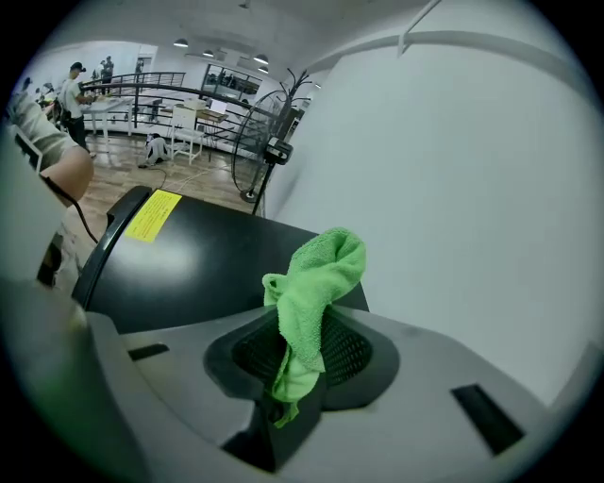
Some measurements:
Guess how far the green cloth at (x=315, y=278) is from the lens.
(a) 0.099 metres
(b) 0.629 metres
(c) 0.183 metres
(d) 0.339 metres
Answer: a
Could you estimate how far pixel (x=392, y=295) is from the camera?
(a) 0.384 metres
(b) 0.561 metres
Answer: a
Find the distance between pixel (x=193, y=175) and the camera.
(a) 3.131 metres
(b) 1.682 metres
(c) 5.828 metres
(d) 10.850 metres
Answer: b
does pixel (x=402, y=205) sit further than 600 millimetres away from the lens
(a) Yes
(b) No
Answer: b
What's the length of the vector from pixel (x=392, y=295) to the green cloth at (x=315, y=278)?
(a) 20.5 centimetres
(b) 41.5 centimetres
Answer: b
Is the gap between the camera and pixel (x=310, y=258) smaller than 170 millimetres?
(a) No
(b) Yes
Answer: b
